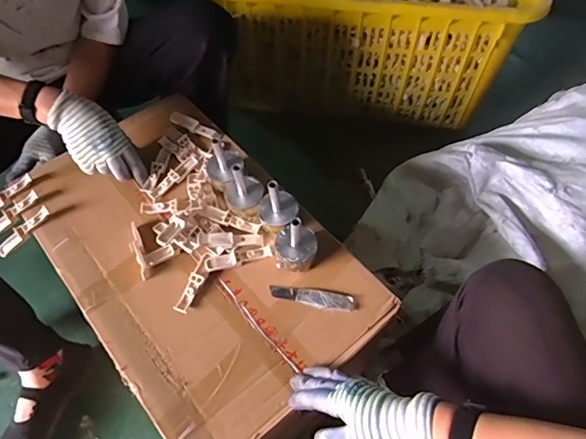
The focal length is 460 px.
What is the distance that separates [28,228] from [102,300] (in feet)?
0.612

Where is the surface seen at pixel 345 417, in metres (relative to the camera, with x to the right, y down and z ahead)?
(0.060, 0.226, 0.525)

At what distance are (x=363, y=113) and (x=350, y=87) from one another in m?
0.089

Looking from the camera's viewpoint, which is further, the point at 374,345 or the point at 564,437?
the point at 374,345

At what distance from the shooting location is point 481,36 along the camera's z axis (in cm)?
103.3

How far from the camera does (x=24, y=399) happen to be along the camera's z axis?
0.822 m

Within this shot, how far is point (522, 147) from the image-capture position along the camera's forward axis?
0.936 metres

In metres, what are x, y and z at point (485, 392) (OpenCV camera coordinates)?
(0.230, 0.206, 0.548)

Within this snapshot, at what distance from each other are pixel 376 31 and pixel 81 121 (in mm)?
685

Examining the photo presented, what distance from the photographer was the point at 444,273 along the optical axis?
2.731 feet

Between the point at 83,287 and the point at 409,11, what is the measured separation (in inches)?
33.59

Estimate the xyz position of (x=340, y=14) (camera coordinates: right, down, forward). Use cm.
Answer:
(10.8, -46.1, 103.6)

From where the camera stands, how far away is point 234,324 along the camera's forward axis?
648mm

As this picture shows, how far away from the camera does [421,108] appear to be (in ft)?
4.042

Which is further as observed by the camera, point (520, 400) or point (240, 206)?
point (240, 206)

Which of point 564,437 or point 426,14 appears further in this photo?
point 426,14

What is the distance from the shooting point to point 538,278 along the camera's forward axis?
546 millimetres

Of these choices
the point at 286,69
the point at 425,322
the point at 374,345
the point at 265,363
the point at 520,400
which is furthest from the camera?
the point at 286,69

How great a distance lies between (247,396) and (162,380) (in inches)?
4.46

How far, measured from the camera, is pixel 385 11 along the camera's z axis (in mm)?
1016

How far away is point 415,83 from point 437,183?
30.1 centimetres

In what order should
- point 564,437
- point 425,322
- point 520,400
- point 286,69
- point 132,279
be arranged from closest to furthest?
point 564,437 < point 520,400 < point 132,279 < point 425,322 < point 286,69

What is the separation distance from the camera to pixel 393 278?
876 mm
